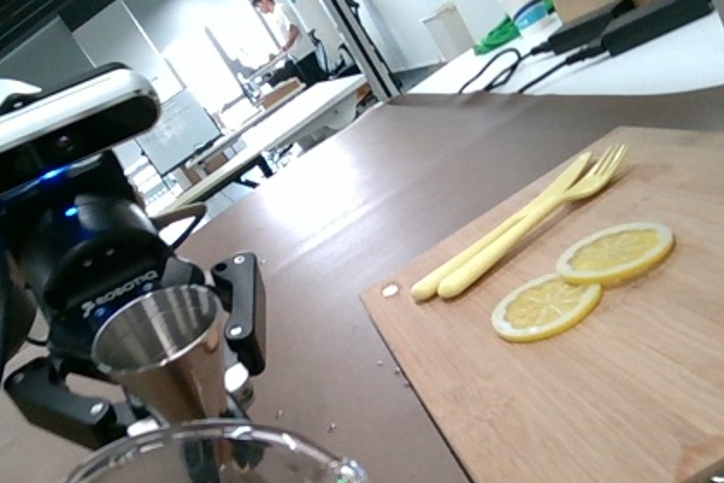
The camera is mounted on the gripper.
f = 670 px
The real width of the jigger is roughly 45 mm.
The jigger appears at a camera distance of 233 mm.
The z-distance from the camera to the wooden cutting board is 259 mm.
